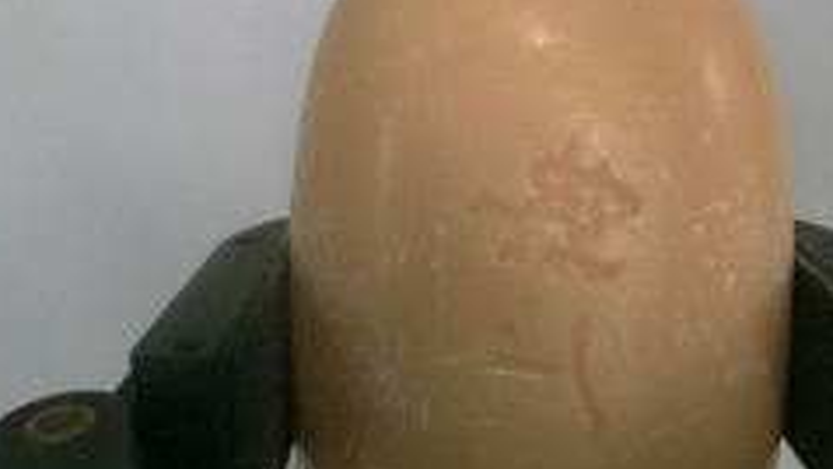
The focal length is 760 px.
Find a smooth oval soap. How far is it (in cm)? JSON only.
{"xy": [540, 236], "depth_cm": 7.5}
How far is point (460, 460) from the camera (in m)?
0.08
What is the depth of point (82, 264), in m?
0.14
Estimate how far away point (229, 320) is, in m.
0.07
